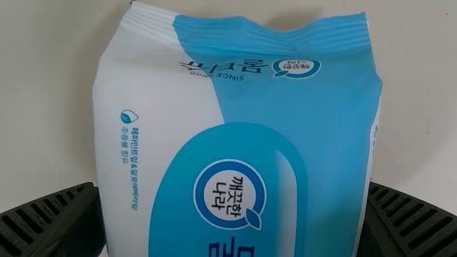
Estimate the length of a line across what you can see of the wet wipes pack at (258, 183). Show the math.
Actual size ≈ 7.4 cm
Edges: (99, 183), (367, 183)
Size in the image = 367 − 99 = 268 px
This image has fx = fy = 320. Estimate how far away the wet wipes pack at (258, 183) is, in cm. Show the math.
Distance = focal length × actual size ÷ size in the image = 320 × 7.4 ÷ 268 = 8.8 cm
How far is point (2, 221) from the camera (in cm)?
8.7
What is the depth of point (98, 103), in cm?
8.3
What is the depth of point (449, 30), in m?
0.118
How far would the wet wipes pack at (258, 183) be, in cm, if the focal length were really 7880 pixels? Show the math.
Distance = focal length × actual size ÷ size in the image = 7880 × 7.4 ÷ 268 = 217.6 cm
